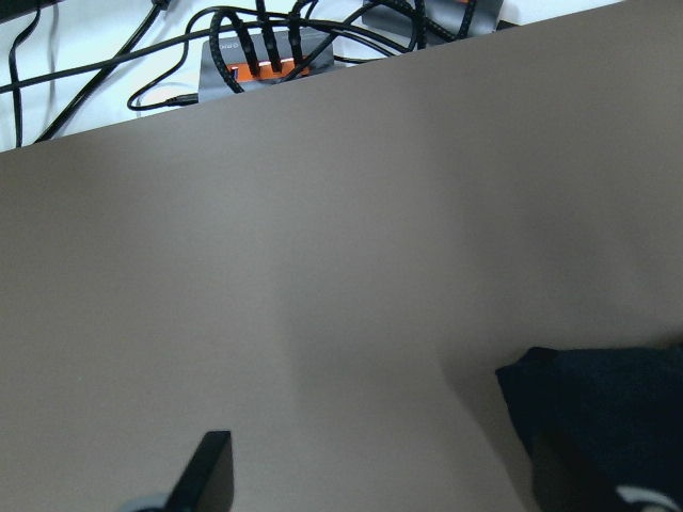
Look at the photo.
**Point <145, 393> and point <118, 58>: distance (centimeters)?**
approximately 26.2 centimeters

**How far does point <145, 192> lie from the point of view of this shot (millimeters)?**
approximately 292 millimeters

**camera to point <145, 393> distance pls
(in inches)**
approximately 9.9 inches

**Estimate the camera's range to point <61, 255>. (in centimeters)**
approximately 28.4 centimeters

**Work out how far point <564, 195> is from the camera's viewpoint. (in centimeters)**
approximately 26.7 centimeters

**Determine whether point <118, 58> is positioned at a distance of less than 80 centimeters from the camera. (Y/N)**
Y

